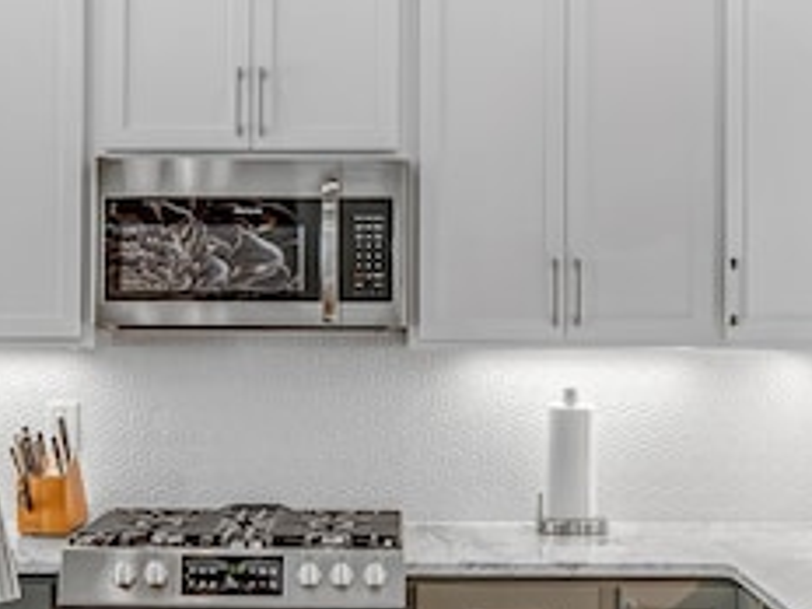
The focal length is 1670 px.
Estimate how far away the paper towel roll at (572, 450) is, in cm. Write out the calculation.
Edges: (569, 387), (569, 529)
Physical size ≈ 35.1 cm
Apparent size = 529 − 387 = 142 px
Depth = focal length × physical size / apparent size = 1670 × 35.1 / 142 = 412.8 cm
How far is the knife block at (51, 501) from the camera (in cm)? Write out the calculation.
Edges: (50, 471), (50, 537)
Physical size ≈ 16.5 cm
Apparent size = 537 − 471 = 66 px
Depth = focal length × physical size / apparent size = 1670 × 16.5 / 66 = 417.5 cm
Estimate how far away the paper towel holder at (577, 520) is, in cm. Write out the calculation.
Edges: (536, 513), (607, 523)
Physical size ≈ 17.9 cm
Apparent size = √((607 − 536)² + (523 − 513)²) = 72 px
Depth = focal length × physical size / apparent size = 1670 × 17.9 / 72 = 415.2 cm
